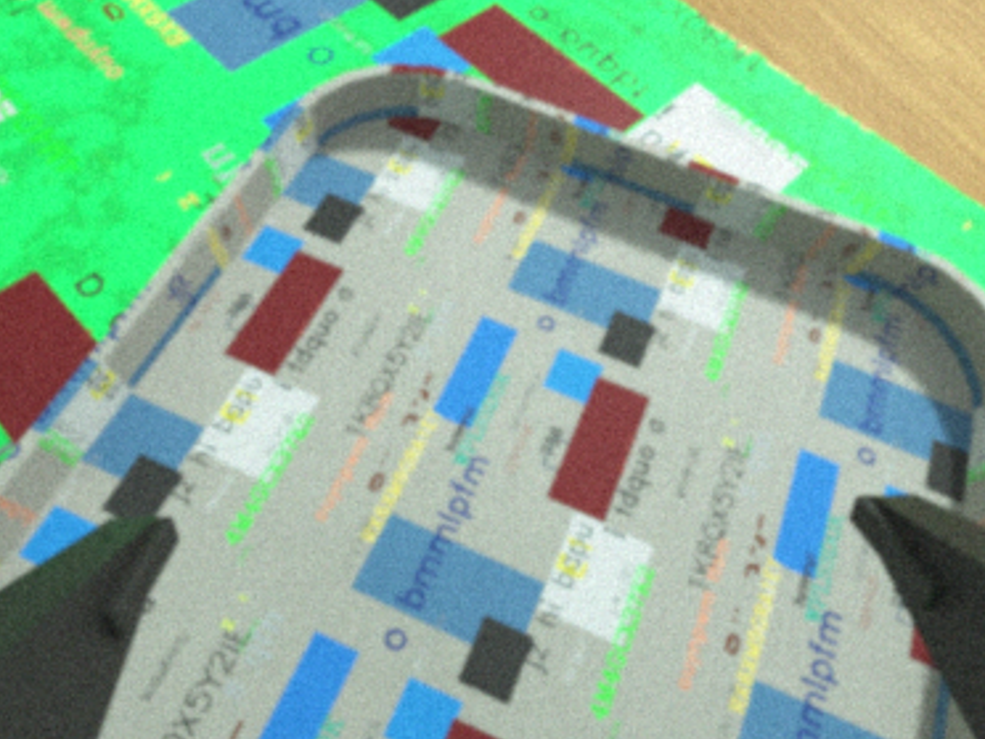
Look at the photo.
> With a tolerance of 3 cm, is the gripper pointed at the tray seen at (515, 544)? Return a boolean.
False
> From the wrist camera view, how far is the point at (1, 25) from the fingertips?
I'd put it at 29.7 cm.
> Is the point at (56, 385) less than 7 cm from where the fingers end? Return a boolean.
False
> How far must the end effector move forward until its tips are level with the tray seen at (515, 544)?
The tray seen at (515, 544): 6.1 cm.
